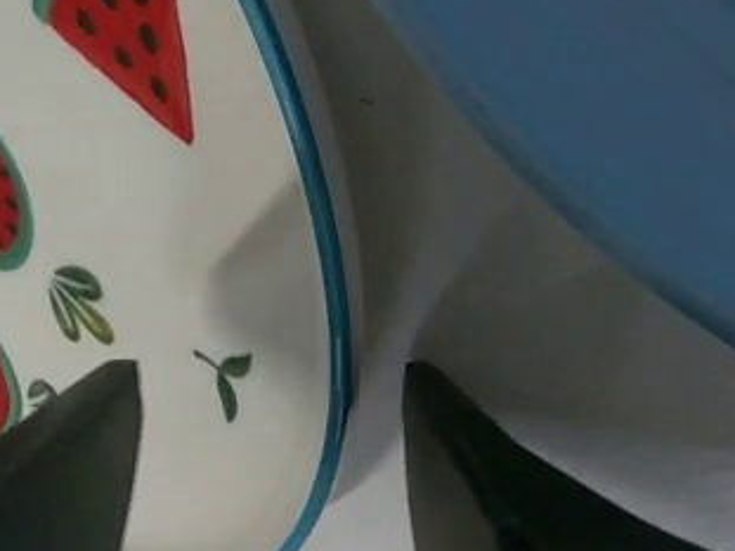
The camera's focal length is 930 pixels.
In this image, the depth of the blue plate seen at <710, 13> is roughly 3.5 in.
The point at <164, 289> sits 6.6 in from the camera.
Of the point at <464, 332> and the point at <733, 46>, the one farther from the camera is the point at <464, 332>.
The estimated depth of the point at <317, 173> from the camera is 4.9 in.
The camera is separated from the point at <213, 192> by 5.9 in.
